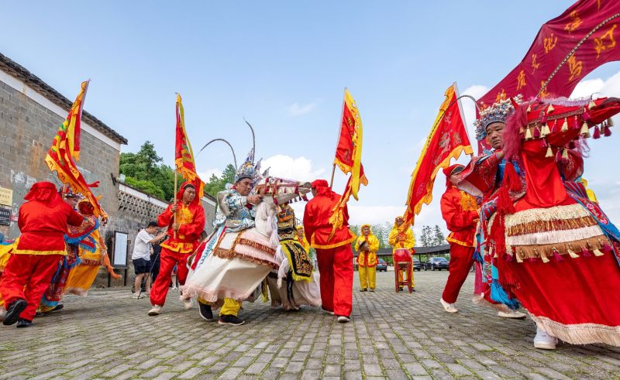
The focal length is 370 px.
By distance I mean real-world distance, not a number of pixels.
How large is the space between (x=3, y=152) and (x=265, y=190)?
8.65m

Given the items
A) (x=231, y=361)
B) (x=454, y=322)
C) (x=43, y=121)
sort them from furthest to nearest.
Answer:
(x=43, y=121), (x=454, y=322), (x=231, y=361)

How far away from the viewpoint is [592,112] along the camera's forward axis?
8.65 feet

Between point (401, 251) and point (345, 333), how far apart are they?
6026 millimetres

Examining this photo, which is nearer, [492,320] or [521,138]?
[521,138]

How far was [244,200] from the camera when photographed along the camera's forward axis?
15.9 ft

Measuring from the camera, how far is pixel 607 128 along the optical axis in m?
2.66

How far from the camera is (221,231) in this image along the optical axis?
477 cm

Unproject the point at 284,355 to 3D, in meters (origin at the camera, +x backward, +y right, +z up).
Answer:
(-2.82, -0.20, -1.27)

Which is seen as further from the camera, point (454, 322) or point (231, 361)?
point (454, 322)

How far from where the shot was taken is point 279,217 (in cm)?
567

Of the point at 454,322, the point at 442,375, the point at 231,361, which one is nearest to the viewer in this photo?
the point at 442,375

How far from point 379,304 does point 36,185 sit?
18.3 feet

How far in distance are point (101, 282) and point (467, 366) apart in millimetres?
13803

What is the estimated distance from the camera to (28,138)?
10.3 m

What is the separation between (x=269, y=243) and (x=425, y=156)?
2.21 meters

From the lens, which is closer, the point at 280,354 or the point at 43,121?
the point at 280,354

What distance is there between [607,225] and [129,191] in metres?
16.4

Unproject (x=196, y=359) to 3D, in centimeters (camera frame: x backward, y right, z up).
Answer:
(-274, -84, -126)

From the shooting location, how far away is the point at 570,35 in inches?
136

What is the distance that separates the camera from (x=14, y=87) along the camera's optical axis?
9.91 m

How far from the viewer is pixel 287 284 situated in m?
5.69

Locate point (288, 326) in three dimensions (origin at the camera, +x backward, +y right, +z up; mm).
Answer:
(-4145, -239, -1536)
